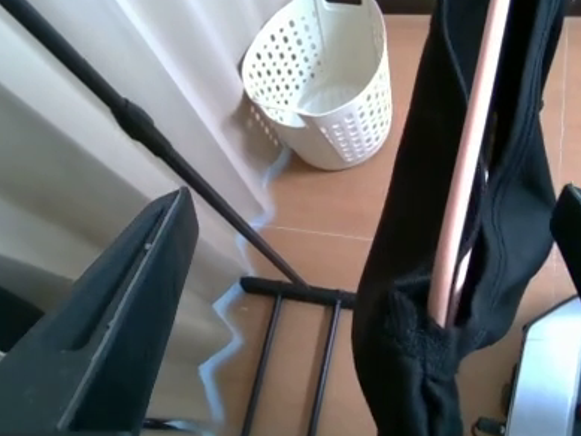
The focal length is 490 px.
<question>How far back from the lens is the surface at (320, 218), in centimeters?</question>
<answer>142.5 cm</answer>
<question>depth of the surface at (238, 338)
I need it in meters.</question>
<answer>1.346 m</answer>
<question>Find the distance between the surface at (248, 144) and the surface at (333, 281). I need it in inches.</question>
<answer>17.3 in</answer>
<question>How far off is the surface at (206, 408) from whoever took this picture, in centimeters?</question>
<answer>124.2 cm</answer>
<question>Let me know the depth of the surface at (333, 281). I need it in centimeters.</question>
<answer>132.9 cm</answer>
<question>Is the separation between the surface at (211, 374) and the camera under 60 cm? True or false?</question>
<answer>false</answer>
